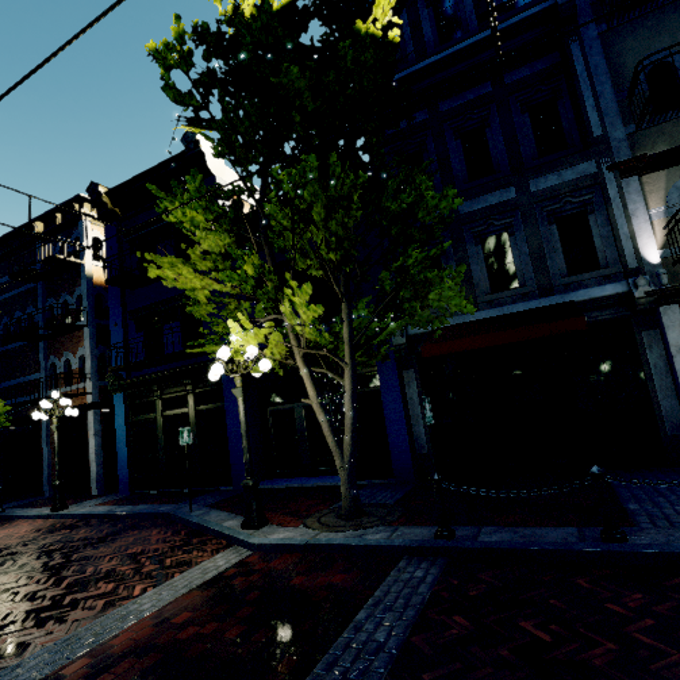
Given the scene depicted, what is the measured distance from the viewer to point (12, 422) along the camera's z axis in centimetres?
1828

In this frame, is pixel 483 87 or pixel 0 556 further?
pixel 483 87

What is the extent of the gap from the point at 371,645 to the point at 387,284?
4834mm

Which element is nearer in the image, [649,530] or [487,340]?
[649,530]

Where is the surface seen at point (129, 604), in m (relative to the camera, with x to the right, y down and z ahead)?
(-2.73, 3.41, 5.41)

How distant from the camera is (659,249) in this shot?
367 inches

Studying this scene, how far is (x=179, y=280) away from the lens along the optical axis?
851 cm

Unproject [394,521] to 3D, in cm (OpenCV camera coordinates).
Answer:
(87, 303, 732)

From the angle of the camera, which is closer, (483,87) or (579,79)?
(579,79)

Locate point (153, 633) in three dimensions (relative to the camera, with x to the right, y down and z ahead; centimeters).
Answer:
(-204, 318, 458)

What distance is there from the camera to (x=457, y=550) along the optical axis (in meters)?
5.77

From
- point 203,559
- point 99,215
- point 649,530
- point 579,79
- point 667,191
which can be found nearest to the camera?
point 649,530

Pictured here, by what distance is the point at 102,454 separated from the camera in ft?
52.4

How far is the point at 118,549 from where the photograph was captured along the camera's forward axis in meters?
8.14

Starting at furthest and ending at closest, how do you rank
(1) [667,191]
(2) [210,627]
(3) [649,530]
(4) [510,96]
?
(4) [510,96] > (1) [667,191] > (3) [649,530] > (2) [210,627]

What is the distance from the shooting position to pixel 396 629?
4.15 meters

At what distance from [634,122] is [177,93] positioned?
30.4 ft

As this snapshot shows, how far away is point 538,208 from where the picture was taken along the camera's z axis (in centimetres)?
1028

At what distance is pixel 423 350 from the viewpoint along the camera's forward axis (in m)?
9.22

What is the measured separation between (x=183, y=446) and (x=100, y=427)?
4624mm

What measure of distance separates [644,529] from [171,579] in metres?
6.38

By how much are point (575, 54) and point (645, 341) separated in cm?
655

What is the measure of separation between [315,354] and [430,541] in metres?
4.51
